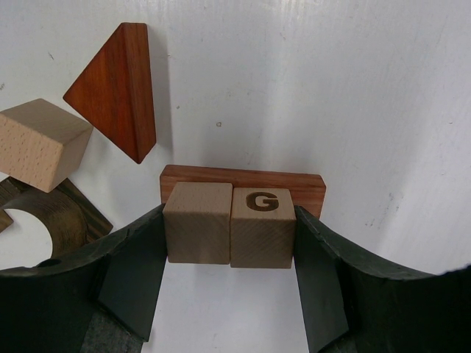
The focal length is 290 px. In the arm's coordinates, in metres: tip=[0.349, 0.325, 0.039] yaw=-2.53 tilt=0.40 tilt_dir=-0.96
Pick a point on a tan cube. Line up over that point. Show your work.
Tan cube: pixel (262, 217)
Going straight down, the gripper lands at: (231, 210)
Gap right in the image ≈ 0.015 m
Gap up in the image ≈ 0.009 m (measured in the arm's xy plane; from this camera angle, the point appears below the landing spot)
Image right, in the arm's axes = (cos(yaw), sin(yaw)) = (cos(-2.53), sin(-2.53)) = (-0.819, -0.574)
Image up, in the arm's axes = (-sin(yaw), cos(yaw)) = (0.574, -0.819)
Move = gap right · image right + gap up · image up = 0.015 · (-0.819, -0.574) + 0.009 · (0.574, -0.819) = (-0.007, -0.016) m
Goal = tip + move = (0.349, 0.325) + (-0.007, -0.016) = (0.342, 0.309) m
Length of the move = √((-0.007)² + (-0.016)²) = 0.017 m
Lined up before moving (within 0.02 m)? 0.017 < 0.02, so yes
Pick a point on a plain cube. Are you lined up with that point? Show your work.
Plain cube: pixel (43, 139)
Going straight down, the gripper lands at: (231, 210)
Gap right in the image ≈ -0.083 m
Gap up in the image ≈ 0.041 m
Image right, in the arm's axes = (cos(yaw), sin(yaw)) = (cos(-2.53), sin(-2.53)) = (-0.819, -0.574)
Image up, in the arm's axes = (-sin(yaw), cos(yaw)) = (0.574, -0.819)
Move = gap right · image right + gap up · image up = -0.083 · (-0.819, -0.574) + 0.041 · (0.574, -0.819) = (0.092, 0.014) m
Goal = tip + move = (0.349, 0.325) + (0.092, 0.014) = (0.441, 0.339) m
Length of the move = √(0.092² + 0.014²) = 0.093 m
Lined up (within 0.02 m)? 0.093 ≥ 0.02, so no
